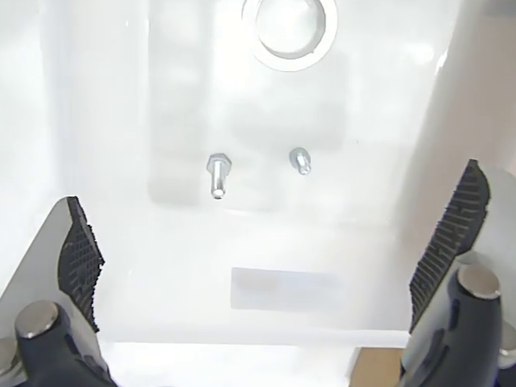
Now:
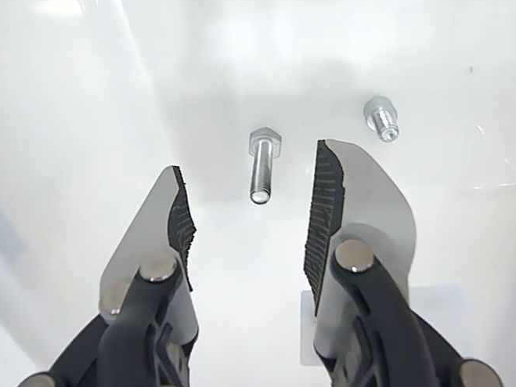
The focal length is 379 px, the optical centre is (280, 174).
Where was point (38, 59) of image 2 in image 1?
[68, 70]
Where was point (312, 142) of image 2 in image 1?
[250, 170]
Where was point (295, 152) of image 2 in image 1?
[239, 172]
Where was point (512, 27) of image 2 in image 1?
[382, 121]
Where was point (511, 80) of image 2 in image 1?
[380, 152]
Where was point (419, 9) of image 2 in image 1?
[332, 100]
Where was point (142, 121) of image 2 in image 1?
[130, 131]
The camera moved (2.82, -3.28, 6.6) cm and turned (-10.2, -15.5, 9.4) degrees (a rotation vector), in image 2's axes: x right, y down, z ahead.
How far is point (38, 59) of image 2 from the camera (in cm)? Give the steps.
Same point in image 1: (68, 70)
Lens distortion: small
With the camera's turn undone = (68, 70) rotated by (10.2, 15.5, -9.4) degrees = (162, 36)
Shift in x = 162 - 38 = 124 px
Pixels from centre = 162 - 280 = -118 px
Depth = (focal length * move right - pixels from centre * move ahead) / shift = (379 * 2.82 - (-118) * 6.6) / 124 = (1068.78 - (-778.8)) / 124 = 1847.58 / 124 = 14.9 cm
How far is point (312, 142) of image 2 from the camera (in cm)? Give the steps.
Same point in image 1: (250, 170)
Lens distortion: small
With the camera's turn undone = (250, 170) rotated by (10.2, 15.5, -9.4) degrees = (348, 97)
Shift in y = 97 - 142 = -45 px
Pixels from centre = 97 - 174 = -77 px
Depth = (focal length * move down - pixels from centre * move ahead) / shift = (379 * (-3.28) - (-77) * 6.6) / (-45) = (-1243.12 - (-508.2)) / (-45) = -734.92 / (-45) = 16.3 cm
